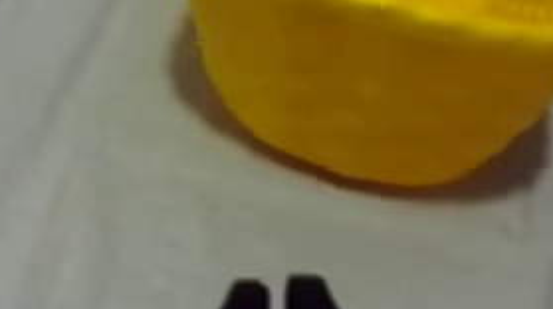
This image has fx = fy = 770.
Q: Straight-line distance, the basket near [413, 86] to the spot at pixel [72, 224]? (Unit: millimetres) Roughly is fine.
A: 142
Q: Straight-line distance, the spot at pixel [246, 201] to the spot at pixel [552, 133]? (Unit: millimetres) Roughly is fine.
A: 163
Q: Straight-line distance, the spot at pixel [500, 290] to the spot at pixel [42, 78]? (Unit: millimetres) Roughly is fine.
A: 223
Q: Straight-line distance, the spot at pixel [145, 30] to the spot at pixel [201, 2]? (Unit: millimetres) Roughly is fine.
A: 87
Q: What distance is the spot at pixel [42, 78] from the camera at? (Unit: millimetres) Roughly is fine.
A: 342
